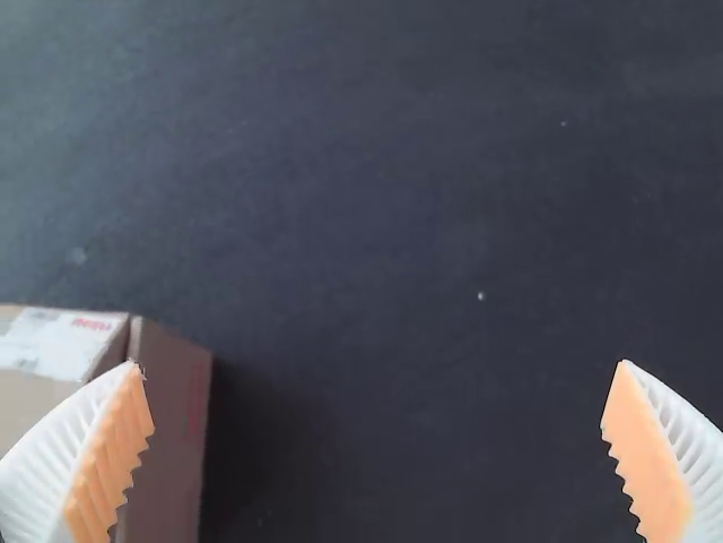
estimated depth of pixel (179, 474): 0.307 metres
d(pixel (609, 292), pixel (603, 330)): 0.023 metres
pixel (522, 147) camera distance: 0.366 metres
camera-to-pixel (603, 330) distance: 0.323 metres
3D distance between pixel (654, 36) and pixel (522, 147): 0.155 metres
